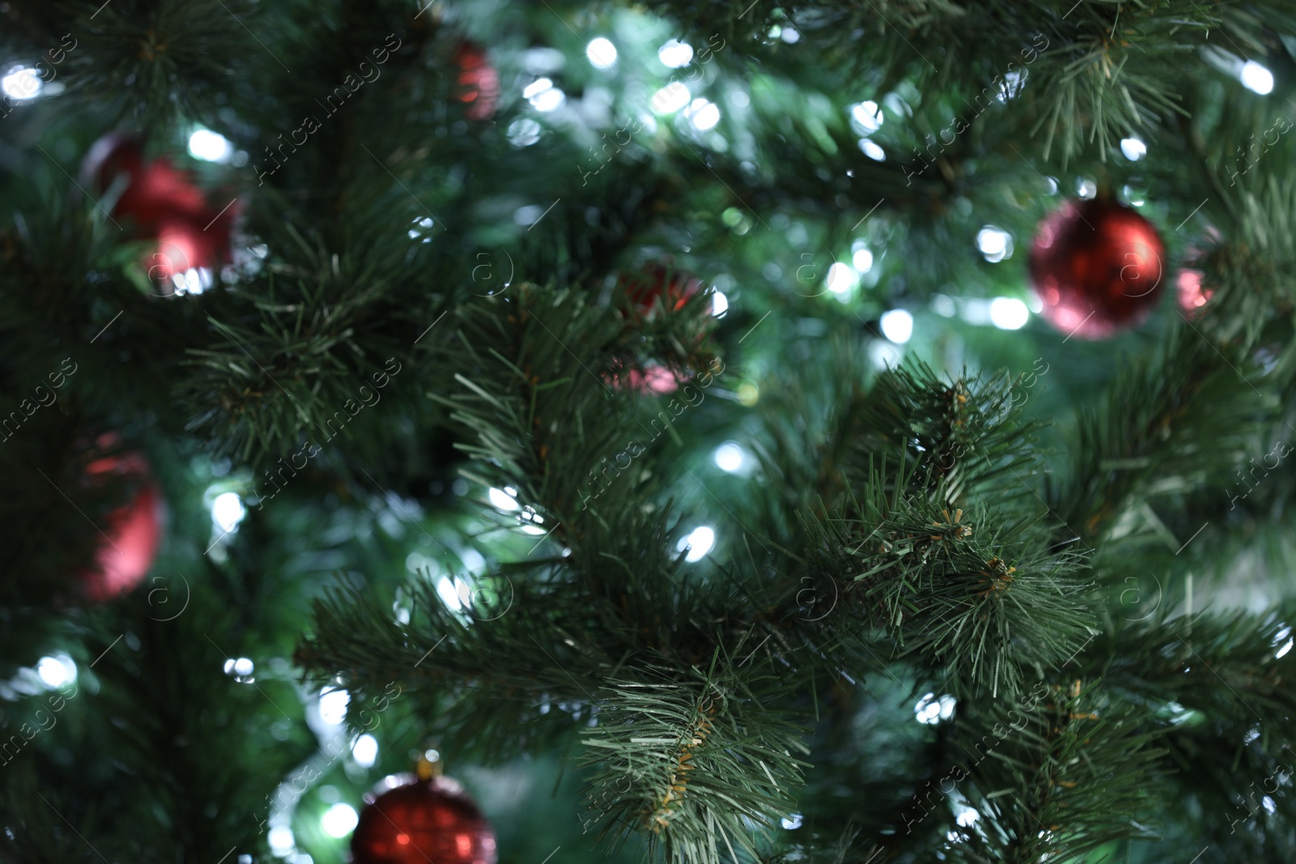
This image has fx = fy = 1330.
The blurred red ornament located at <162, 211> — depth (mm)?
477 mm
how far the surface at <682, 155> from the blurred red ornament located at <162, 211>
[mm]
189 mm
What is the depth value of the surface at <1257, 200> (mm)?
409 mm
